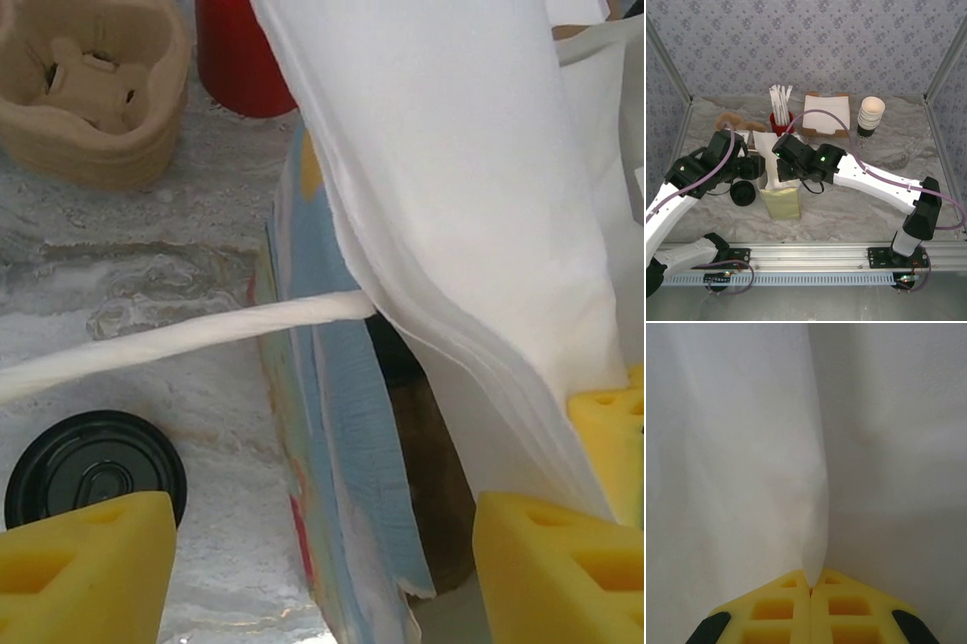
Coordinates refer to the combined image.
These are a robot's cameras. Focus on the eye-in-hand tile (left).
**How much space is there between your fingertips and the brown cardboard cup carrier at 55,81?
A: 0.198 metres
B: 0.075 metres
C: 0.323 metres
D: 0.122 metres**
C

